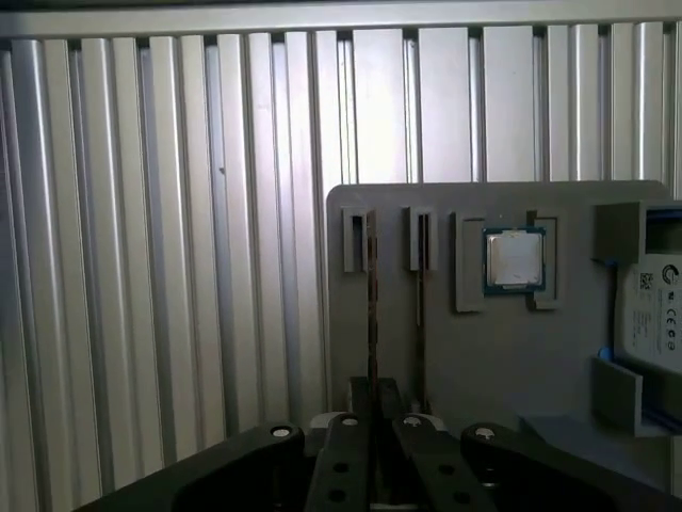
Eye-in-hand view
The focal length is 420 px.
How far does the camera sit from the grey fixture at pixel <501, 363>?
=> about 10.1 inches
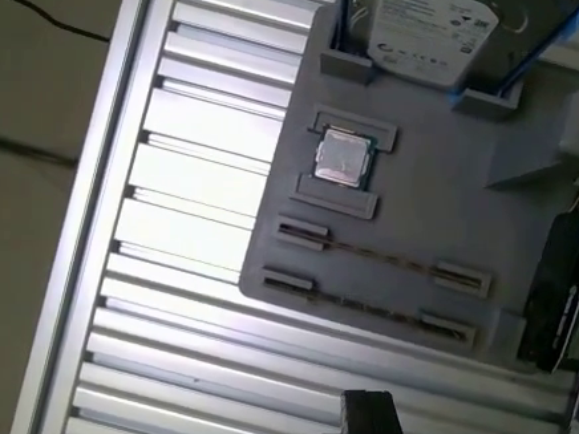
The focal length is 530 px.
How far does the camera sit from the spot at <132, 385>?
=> about 14.5 inches
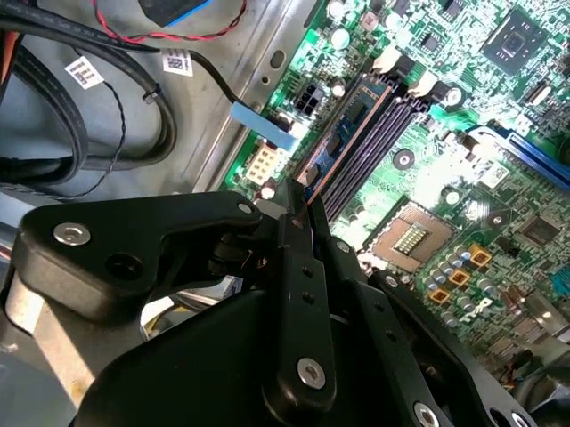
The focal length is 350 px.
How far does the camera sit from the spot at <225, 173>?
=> about 7.8 inches
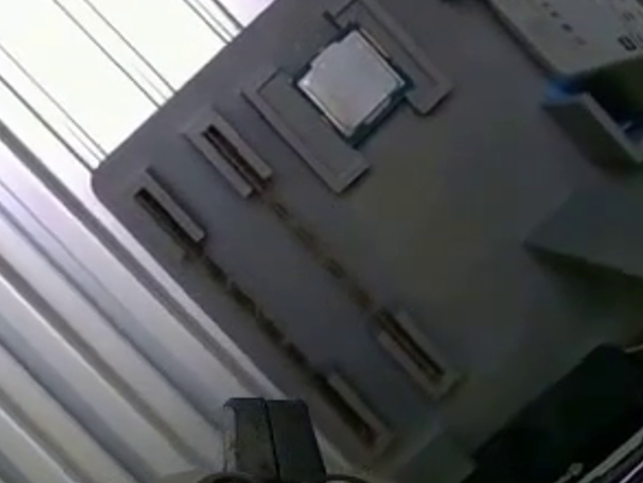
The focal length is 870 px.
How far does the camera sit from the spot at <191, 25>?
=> about 13.8 inches
